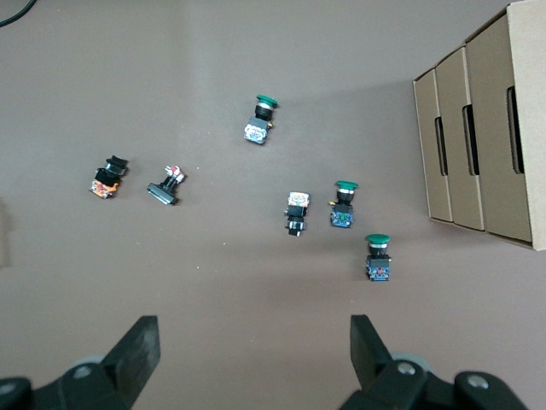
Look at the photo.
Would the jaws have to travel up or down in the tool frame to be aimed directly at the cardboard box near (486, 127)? up
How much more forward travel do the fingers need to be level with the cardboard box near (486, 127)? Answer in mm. 231 mm
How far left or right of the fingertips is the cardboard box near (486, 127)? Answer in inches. right by 10 in
